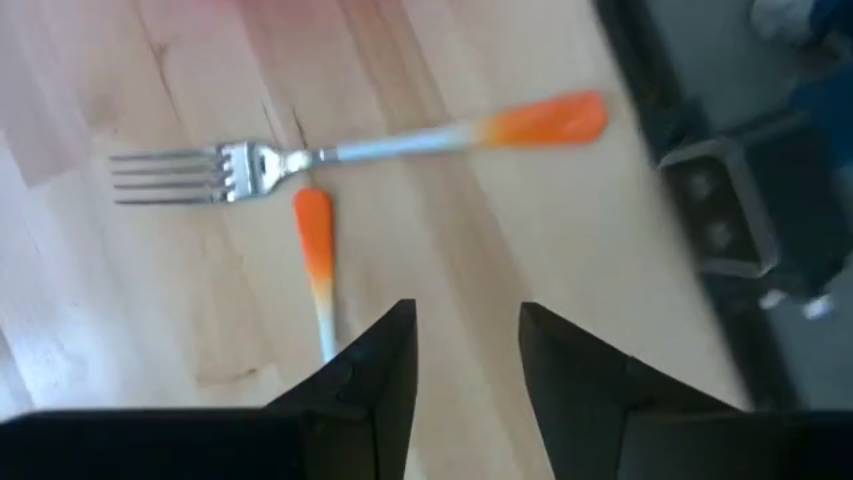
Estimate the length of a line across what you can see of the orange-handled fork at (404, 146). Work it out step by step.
Actual span ≈ 22.5 cm
Endpoints: (115, 187), (607, 118)
Span in the image = √((607 - 115)² + (187 - 118)²) = 497 px
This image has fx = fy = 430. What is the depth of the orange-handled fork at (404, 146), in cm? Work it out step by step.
Depth = focal length × actual span / span in the image = 430 × 22.5 / 497 = 19.5 cm
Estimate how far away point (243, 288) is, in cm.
20.0
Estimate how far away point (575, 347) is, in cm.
7.9
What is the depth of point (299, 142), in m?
0.192
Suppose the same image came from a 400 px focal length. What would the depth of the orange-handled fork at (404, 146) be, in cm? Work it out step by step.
Depth = focal length × actual span / span in the image = 400 × 22.5 / 497 = 18.1 cm
